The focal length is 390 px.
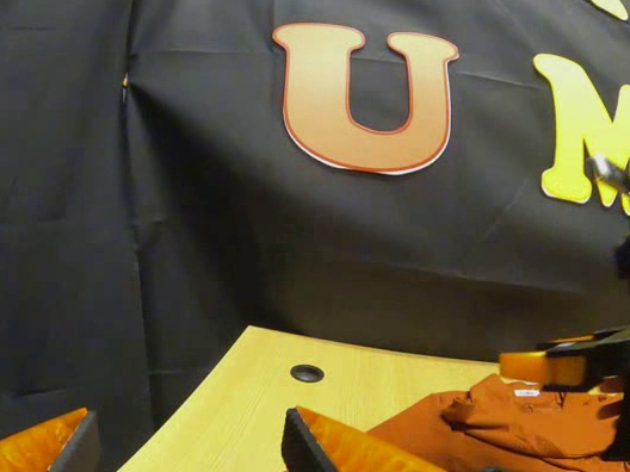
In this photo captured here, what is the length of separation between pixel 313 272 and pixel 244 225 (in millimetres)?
146

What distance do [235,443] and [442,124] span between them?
1.886 ft

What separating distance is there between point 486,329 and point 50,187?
0.765m

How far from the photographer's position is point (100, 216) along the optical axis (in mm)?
551

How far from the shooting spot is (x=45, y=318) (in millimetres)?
465

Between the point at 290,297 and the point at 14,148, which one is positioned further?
the point at 290,297

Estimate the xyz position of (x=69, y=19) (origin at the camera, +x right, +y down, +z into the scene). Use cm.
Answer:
(-37.1, -43.8, 45.2)

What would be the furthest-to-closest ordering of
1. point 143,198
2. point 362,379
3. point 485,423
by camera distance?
point 143,198 > point 362,379 > point 485,423

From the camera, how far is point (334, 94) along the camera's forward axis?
587mm

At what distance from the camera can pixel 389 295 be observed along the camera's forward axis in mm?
623

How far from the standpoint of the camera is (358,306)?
0.642m

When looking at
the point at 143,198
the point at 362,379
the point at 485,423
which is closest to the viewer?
the point at 485,423

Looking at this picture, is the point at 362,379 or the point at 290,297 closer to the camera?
the point at 362,379

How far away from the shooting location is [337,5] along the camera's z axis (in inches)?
23.02

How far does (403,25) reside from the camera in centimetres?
57.5

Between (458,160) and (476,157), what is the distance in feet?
0.107

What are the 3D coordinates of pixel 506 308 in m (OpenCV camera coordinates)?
(0.341, 0.128, 0.593)

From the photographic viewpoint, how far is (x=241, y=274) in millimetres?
665

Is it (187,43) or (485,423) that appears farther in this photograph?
(187,43)

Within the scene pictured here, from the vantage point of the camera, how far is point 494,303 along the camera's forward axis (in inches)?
23.41

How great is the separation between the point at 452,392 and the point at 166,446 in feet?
1.294

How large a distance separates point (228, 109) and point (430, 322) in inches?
20.71

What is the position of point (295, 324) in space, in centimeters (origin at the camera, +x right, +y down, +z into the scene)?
(-3.1, 18.2, 67.7)
